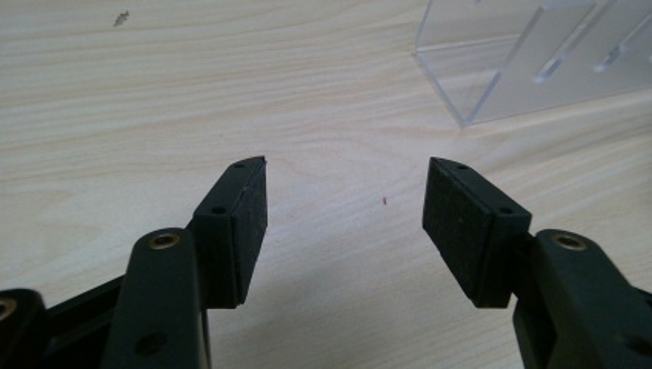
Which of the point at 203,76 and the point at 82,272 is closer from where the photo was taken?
the point at 82,272

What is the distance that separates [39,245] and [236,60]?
0.434 ft

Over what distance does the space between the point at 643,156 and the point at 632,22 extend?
3.00 inches

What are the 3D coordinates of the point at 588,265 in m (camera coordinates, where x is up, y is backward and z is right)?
(-0.016, -0.064, 0.051)

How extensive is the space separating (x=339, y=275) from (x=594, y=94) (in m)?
0.189

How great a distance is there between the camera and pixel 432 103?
191 mm

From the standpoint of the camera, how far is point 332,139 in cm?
17.2

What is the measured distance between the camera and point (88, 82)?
180 millimetres

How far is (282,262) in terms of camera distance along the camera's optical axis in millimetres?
137

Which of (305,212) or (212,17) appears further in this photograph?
(212,17)

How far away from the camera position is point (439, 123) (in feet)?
0.601

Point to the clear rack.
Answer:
[531, 59]

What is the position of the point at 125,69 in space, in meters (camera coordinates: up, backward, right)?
(0.065, -0.187, -0.113)

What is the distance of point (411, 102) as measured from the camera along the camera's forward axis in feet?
0.623

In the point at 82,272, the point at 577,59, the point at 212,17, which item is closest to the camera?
the point at 82,272

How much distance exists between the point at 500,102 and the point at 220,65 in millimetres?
155

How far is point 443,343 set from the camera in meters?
0.125

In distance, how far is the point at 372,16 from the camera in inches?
9.06
